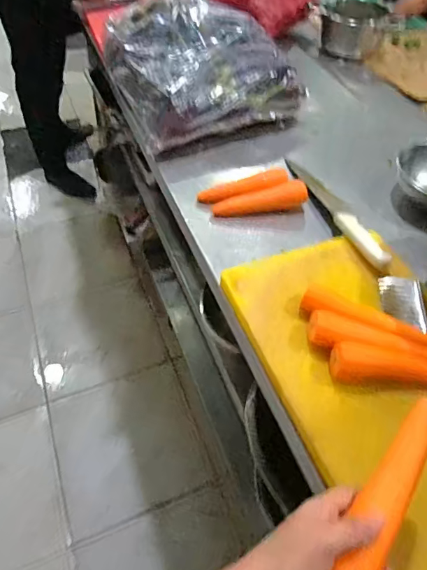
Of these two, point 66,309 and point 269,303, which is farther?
point 66,309

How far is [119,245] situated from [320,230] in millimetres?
1028

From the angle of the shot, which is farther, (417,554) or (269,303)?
(269,303)

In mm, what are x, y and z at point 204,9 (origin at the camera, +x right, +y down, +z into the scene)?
(-21, -648, 1018)

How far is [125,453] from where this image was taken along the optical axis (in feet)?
4.78

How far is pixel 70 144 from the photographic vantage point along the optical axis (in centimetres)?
221.6

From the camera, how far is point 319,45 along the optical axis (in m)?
1.39

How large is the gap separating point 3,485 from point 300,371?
1.16 m

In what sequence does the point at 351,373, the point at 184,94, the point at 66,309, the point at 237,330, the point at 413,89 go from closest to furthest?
the point at 351,373 < the point at 237,330 < the point at 184,94 < the point at 413,89 < the point at 66,309

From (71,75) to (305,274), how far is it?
7.411 feet

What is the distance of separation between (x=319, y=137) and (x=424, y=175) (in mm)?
273

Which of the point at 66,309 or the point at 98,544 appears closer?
the point at 98,544

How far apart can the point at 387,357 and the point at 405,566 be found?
0.22m

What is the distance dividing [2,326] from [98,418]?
473 mm

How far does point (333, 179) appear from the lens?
970mm

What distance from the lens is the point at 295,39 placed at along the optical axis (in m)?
1.40

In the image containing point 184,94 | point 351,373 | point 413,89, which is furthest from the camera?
point 413,89

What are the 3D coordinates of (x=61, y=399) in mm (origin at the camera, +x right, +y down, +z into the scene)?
(-496, 365, 1561)

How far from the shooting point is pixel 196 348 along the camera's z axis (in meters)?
1.38

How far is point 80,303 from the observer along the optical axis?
1.67 metres

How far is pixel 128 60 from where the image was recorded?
0.99 m

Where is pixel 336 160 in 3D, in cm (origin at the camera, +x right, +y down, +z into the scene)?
(28.0, -28.3, 100.9)

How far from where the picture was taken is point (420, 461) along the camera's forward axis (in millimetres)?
419
